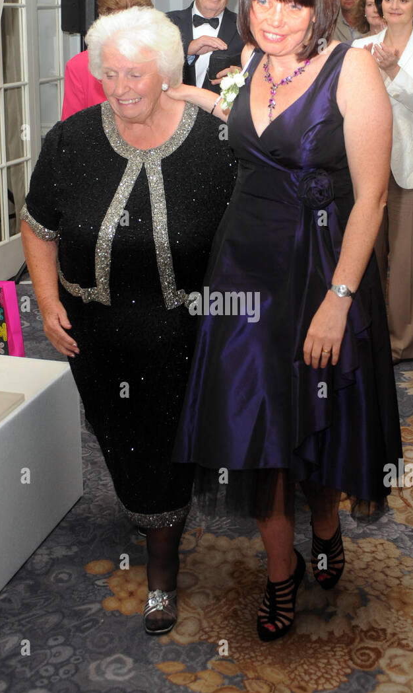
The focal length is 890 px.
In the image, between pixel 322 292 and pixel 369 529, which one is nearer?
pixel 322 292

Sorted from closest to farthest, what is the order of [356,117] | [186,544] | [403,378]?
[356,117] < [186,544] < [403,378]

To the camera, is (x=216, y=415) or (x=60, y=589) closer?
(x=216, y=415)

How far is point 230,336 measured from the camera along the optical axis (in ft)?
5.94

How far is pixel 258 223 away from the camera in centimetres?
179

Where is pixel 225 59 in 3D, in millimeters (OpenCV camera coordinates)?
(71, -1091, 3351)

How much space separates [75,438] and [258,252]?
1.06 meters

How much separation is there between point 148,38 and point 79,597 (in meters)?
1.34

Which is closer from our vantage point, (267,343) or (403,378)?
(267,343)

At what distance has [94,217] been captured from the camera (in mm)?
1875

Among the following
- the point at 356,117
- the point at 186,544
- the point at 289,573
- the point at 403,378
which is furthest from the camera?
the point at 403,378

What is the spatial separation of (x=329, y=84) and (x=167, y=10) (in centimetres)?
595

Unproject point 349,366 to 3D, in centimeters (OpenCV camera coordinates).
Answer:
(29, 4, 177)

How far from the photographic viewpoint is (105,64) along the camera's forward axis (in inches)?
71.3

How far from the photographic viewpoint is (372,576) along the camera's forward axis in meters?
2.34

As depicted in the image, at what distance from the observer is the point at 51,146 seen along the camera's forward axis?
1.92 meters

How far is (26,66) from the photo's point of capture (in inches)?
206

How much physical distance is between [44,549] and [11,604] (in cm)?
26

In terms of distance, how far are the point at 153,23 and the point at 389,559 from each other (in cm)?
151

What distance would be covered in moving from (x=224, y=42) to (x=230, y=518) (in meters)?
2.18

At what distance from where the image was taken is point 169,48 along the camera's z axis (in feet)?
6.01

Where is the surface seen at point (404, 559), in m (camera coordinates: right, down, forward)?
(0.54, 0.58, 2.42)

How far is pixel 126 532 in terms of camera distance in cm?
253
